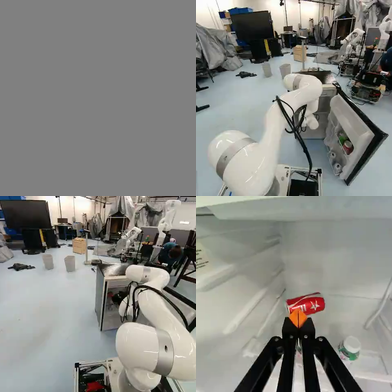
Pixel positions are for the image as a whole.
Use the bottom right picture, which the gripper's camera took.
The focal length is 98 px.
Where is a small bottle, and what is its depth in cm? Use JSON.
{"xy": [352, 347], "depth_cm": 24.7}
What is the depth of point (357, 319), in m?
0.42
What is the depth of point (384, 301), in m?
0.35
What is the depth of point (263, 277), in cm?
24.4
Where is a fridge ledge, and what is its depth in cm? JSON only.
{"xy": [328, 208], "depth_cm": 7.1}
